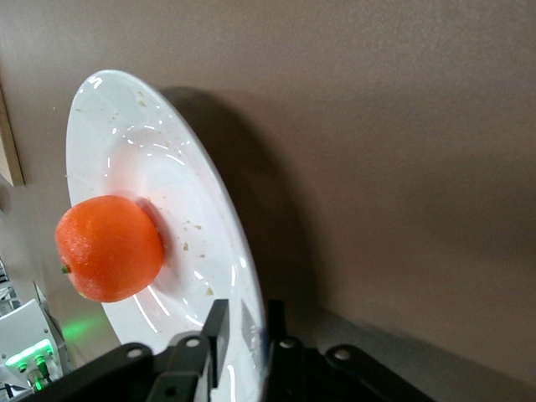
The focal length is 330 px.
<question>When adding a border on one side to centre the orange at (110, 250), which side gets the border, right or left?</question>
<answer>Left</answer>
<question>To slide the white plate at (132, 148) away from the centre of the photo, which side of it should you push on, left or right?</question>
<answer>Right</answer>
<question>If you cut the photo in half but wanted to keep the part of the white plate at (132, 148), which half would you throw away, right or left?</question>
<answer>Right</answer>
